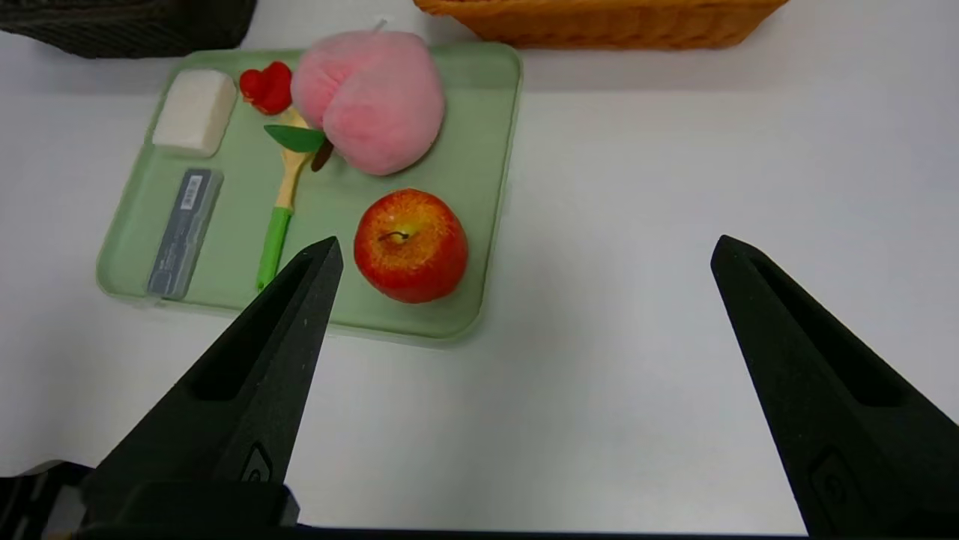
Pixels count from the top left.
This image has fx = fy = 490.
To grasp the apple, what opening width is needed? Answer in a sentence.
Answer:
A gripper closing on the apple needs an opening of about 3.1 inches.
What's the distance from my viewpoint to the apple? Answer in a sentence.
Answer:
The camera's distance to the apple comes out to 12.5 inches.
